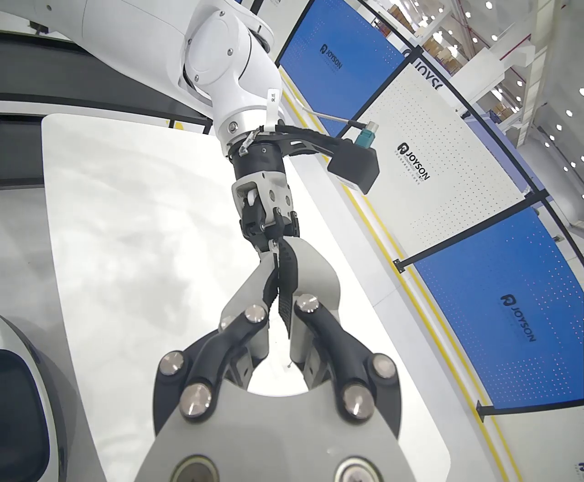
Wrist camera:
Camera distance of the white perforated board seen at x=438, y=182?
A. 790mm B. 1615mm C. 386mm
B
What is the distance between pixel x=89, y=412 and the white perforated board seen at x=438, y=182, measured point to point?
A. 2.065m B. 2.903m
A
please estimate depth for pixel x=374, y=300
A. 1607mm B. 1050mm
A
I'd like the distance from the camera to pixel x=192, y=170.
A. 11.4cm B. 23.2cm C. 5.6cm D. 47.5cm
D
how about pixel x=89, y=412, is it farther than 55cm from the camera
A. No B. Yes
A
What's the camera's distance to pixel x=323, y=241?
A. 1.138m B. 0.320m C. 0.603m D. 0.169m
C
